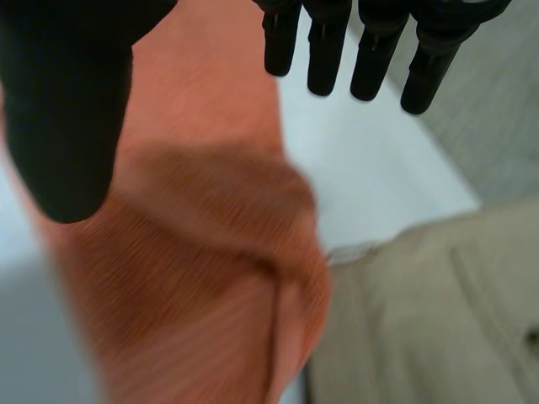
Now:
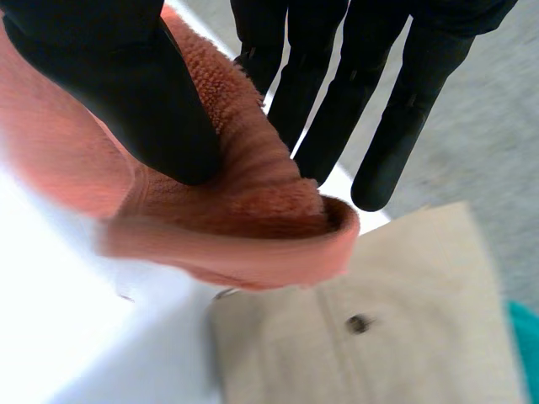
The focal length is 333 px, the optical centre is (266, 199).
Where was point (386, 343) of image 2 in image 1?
out of view
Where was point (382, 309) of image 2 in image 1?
out of view
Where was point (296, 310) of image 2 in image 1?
[423, 308]
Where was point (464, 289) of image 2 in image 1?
out of view
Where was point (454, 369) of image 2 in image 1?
out of view
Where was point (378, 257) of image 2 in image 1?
out of view
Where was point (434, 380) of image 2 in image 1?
out of view
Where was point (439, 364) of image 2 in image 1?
out of view
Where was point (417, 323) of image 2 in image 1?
out of view
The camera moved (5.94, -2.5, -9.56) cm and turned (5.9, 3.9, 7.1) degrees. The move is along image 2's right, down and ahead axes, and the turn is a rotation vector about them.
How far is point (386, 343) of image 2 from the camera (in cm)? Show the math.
In image 1: out of view, so can't triangulate
Estimated depth ≈ 24.4 cm
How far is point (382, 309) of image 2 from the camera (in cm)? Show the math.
In image 1: out of view, so can't triangulate
Estimated depth ≈ 26.2 cm
